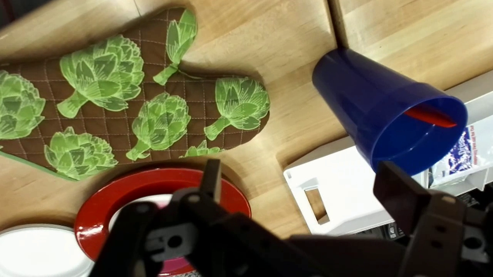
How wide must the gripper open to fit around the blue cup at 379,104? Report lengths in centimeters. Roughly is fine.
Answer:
About 8 cm across.
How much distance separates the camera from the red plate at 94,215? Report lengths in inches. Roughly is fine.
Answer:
Approximately 15 in.
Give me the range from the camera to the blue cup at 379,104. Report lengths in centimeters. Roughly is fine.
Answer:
About 24 cm from the camera.
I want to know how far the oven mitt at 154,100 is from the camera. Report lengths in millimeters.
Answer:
Estimated at 297 mm.
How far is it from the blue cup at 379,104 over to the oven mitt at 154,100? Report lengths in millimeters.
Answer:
I get 218 mm.
